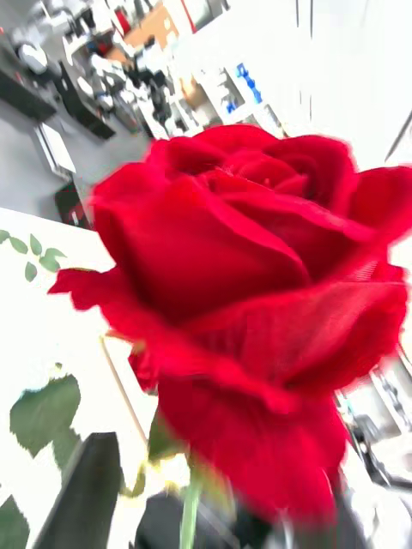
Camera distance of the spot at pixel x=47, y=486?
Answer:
About 0.41 meters
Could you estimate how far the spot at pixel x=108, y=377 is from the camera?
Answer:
About 0.63 meters
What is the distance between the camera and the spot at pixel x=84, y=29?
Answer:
About 2.35 meters
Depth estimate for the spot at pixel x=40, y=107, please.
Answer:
About 2.48 meters
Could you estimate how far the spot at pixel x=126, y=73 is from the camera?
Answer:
About 3.48 meters
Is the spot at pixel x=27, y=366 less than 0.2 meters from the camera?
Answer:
No
